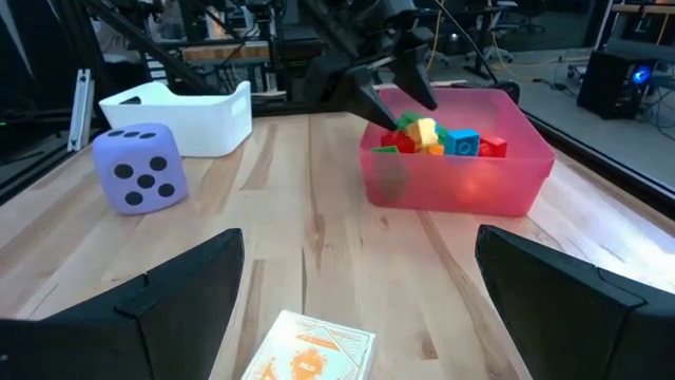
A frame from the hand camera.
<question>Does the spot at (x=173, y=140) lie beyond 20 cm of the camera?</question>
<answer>yes</answer>
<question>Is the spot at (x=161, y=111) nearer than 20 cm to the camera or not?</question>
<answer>no</answer>
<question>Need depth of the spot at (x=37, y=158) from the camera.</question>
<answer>50.5 cm</answer>
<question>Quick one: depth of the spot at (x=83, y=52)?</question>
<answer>57.1 cm</answer>
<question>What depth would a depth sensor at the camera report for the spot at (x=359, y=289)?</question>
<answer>27.5 cm</answer>
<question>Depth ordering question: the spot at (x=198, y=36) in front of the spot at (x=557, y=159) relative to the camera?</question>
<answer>no</answer>
